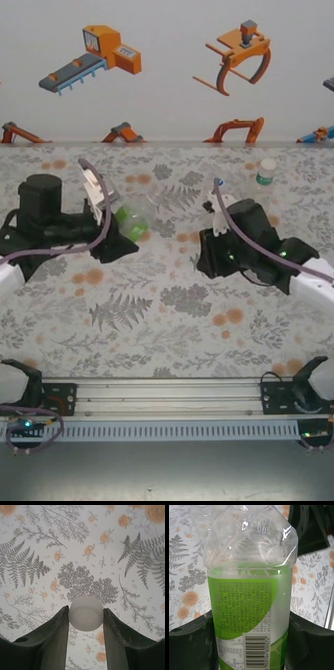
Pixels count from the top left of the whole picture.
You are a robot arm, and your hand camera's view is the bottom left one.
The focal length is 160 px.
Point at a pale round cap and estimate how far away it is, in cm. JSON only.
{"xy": [86, 611], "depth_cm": 13.3}
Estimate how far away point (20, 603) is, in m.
0.337
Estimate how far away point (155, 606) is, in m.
0.273
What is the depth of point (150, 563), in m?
0.269
